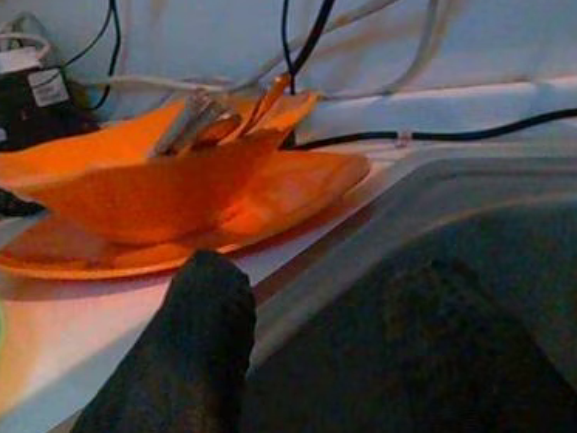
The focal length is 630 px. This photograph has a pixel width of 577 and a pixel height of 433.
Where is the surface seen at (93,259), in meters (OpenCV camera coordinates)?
(-0.108, 0.024, 0.342)

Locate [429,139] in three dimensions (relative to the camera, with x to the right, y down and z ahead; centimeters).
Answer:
(10.1, -5.5, 44.9)

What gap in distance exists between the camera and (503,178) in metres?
0.354

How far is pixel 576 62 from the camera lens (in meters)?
0.397

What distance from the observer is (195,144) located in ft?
0.928

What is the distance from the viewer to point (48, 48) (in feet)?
2.191

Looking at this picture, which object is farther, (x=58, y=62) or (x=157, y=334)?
(x=58, y=62)

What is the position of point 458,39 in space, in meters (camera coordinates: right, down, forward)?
(0.117, -0.122, 0.430)

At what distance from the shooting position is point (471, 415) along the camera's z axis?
7.2 centimetres

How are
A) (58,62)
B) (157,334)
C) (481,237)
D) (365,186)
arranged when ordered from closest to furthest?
(157,334) → (481,237) → (365,186) → (58,62)

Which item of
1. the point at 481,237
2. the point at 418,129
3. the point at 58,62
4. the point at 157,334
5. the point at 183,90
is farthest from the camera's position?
the point at 58,62

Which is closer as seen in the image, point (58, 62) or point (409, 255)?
point (409, 255)

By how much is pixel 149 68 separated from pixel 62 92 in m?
0.102

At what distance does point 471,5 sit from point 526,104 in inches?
2.97

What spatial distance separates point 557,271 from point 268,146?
167mm

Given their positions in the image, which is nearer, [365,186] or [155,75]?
[365,186]

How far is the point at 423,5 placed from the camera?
1.405 ft

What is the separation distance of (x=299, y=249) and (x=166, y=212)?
0.073 metres

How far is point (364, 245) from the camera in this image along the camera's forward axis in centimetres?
30.9

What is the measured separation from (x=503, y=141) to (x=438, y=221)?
0.124m

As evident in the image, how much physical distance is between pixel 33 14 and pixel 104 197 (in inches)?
19.61

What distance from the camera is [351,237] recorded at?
12.59 inches

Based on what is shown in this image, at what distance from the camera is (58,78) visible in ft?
2.089
